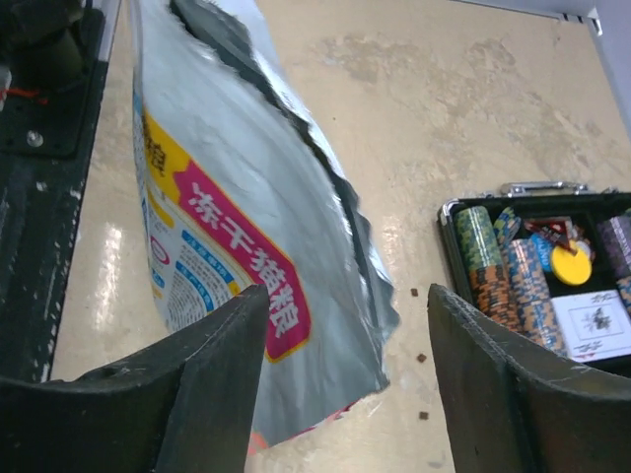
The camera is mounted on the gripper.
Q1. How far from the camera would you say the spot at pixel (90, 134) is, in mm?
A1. The spot at pixel (90, 134) sits about 458 mm away.

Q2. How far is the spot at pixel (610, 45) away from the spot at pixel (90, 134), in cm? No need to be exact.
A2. They're about 78 cm apart.

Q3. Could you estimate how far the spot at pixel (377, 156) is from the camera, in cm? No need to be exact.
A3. About 51 cm from the camera.

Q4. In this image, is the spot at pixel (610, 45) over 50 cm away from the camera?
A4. yep

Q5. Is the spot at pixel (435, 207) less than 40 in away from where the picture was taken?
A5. yep

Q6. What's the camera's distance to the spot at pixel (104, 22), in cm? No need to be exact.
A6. It's about 52 cm away.

